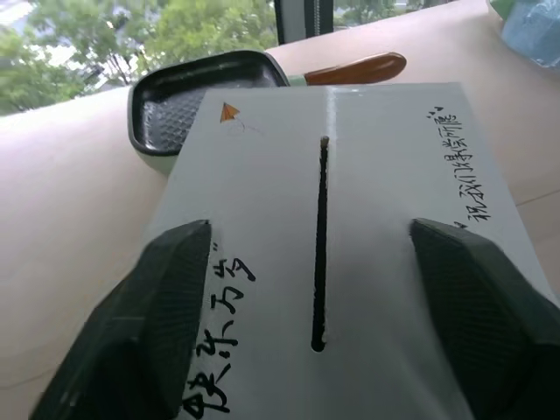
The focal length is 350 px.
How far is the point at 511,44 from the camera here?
0.398 meters

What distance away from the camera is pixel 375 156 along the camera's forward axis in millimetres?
128

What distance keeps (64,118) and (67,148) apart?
6.7cm

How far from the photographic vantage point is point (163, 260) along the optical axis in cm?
7.2

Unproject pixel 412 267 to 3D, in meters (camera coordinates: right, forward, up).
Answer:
(0.037, 0.098, -0.016)

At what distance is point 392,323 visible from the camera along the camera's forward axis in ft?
0.294

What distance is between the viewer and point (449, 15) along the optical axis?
0.460 m

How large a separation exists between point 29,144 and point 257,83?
0.906 feet

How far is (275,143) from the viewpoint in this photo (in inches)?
5.40

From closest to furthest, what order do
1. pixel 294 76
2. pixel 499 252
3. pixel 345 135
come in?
1. pixel 499 252
2. pixel 345 135
3. pixel 294 76

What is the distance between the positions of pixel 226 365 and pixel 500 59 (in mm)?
455

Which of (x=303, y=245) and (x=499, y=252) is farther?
(x=303, y=245)

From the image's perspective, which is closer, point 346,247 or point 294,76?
point 346,247

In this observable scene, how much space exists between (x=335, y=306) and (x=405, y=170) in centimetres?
5.9

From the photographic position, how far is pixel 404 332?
88 mm

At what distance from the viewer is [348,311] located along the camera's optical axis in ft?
0.303

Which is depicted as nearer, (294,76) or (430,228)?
(430,228)

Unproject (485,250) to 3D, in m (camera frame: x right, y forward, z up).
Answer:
(0.044, 0.073, -0.008)

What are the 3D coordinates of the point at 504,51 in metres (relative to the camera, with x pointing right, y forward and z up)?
(0.261, 0.398, 0.188)

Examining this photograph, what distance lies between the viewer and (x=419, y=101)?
14.6cm

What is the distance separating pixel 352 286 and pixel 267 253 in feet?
0.088

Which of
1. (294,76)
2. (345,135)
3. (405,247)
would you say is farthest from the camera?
(294,76)

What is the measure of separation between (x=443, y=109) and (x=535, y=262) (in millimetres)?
72
